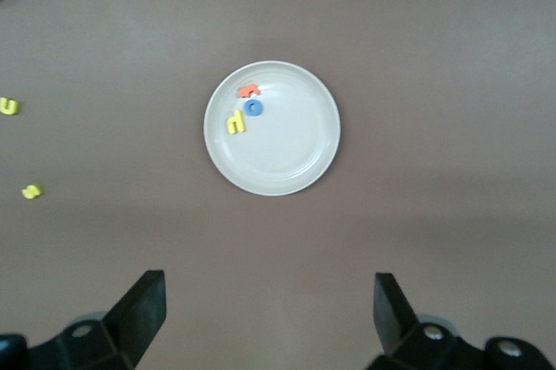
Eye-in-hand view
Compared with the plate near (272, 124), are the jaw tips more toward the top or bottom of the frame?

bottom

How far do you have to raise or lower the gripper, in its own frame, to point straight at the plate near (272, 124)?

0.056 meters up

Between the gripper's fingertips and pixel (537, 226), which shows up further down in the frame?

the gripper's fingertips

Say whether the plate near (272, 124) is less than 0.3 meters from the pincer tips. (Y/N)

N

